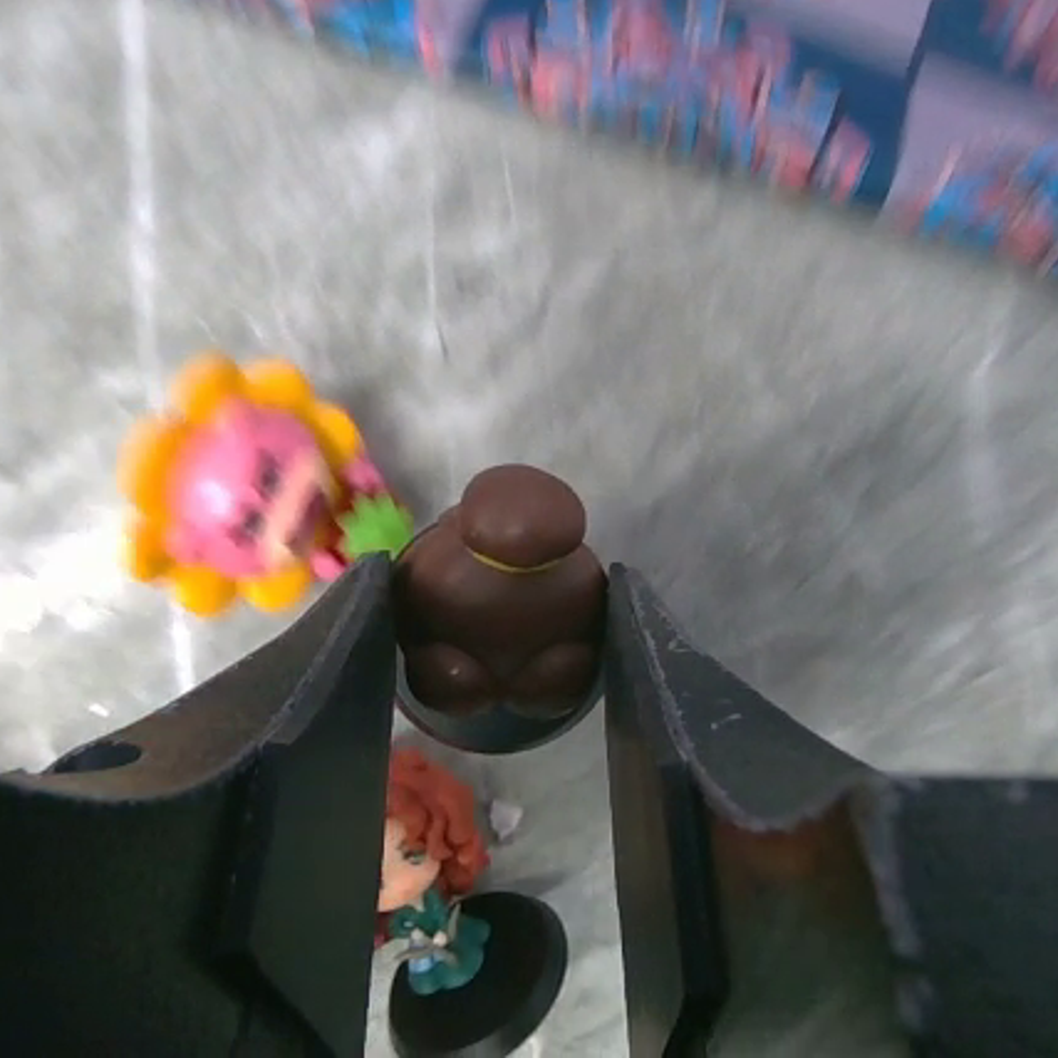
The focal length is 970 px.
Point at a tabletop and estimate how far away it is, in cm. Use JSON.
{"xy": [875, 439], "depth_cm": 26.1}
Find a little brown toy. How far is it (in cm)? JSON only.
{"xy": [496, 588], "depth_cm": 14.4}
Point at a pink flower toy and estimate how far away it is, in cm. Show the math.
Location: (244, 489)
Endpoints: (122, 546), (354, 424)
Span in pixels = √((354 − 122)² + (546 − 424)²) = 262 px
Actual span ≈ 5.7 cm
Depth = focal length × actual span / span in pixels = 970 × 5.7 / 262 = 21.1 cm
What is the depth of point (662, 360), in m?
0.259
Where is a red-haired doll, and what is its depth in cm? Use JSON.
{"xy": [429, 873], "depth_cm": 22.2}
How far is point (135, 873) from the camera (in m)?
0.051
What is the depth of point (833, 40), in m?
0.260
